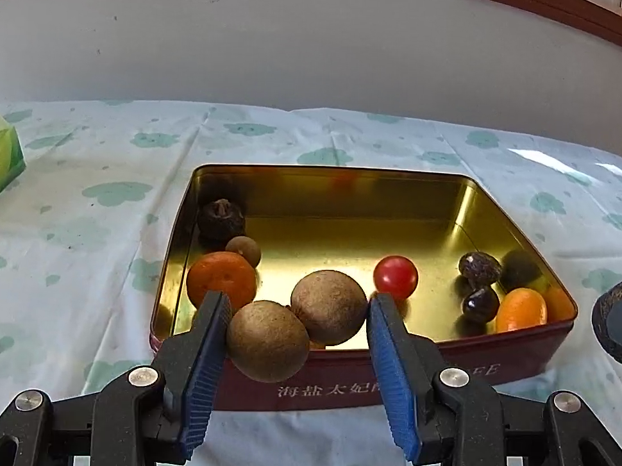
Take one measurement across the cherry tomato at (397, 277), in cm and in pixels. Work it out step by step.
True size ≈ 3.0 cm
Endpoints: (376, 266), (416, 287)
Size in the image = sqrt((416 - 376)^2 + (287 - 266)^2) = 45 px
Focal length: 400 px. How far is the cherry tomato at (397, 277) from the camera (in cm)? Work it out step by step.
Distance = focal length * true size / size in the image = 400 * 3.0 / 45 = 26.7 cm
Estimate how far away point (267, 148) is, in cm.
45.2
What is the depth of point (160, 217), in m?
0.316
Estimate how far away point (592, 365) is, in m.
0.199
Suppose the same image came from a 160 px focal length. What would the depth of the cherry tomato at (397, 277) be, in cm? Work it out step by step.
Distance = focal length * true size / size in the image = 160 * 3.0 / 45 = 10.7 cm
